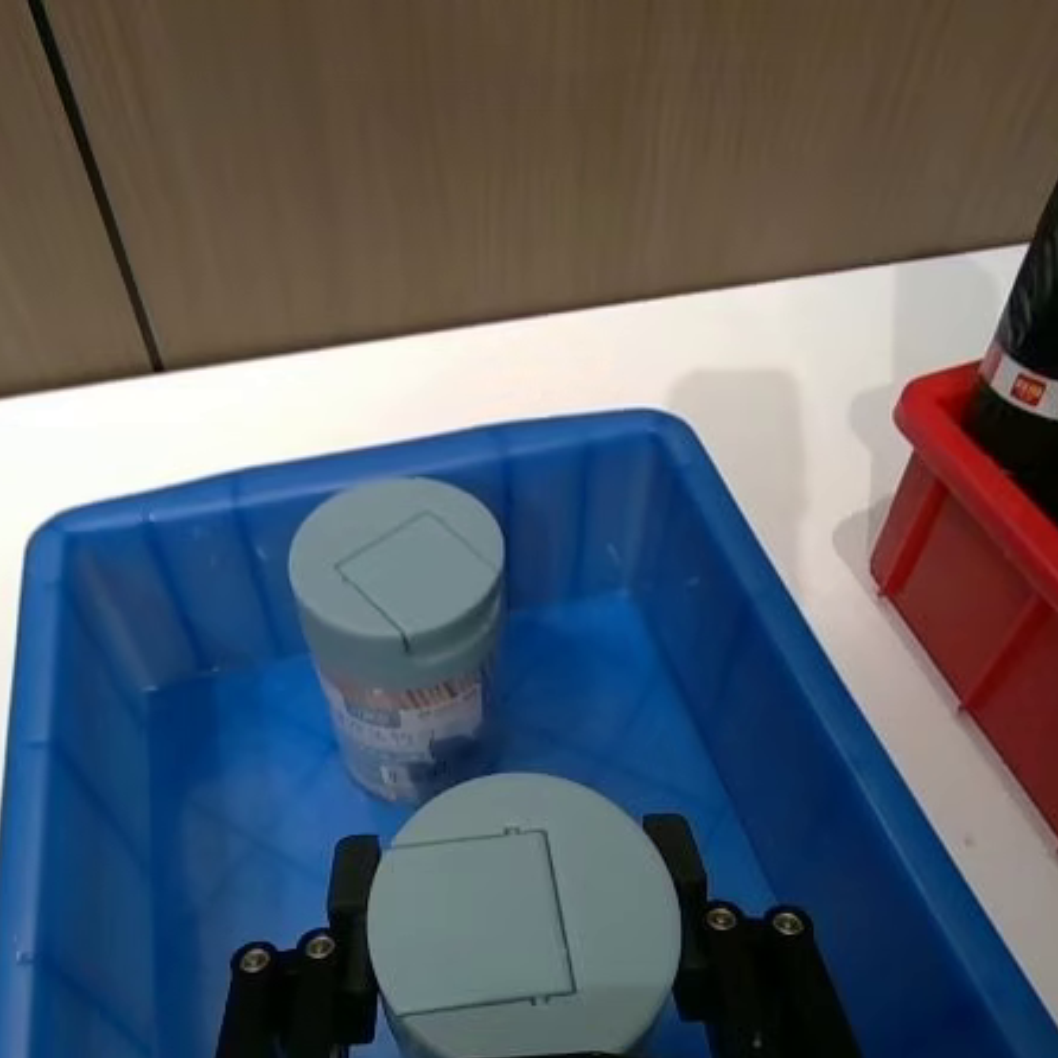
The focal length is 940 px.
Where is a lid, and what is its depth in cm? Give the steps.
Pixel: (523, 907)
Edges: (367, 924), (677, 906)
Span in the image = √((677 − 367)² + (924 − 906)²) = 311 px
True span ≈ 5.1 cm
Distance = focal length × true span ÷ span in the image = 940 × 5.1 ÷ 311 = 15.4 cm
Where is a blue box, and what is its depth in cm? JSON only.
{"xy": [179, 795], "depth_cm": 25.3}
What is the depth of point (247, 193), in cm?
34.3
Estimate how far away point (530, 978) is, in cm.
14.9
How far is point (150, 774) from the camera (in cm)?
25.6
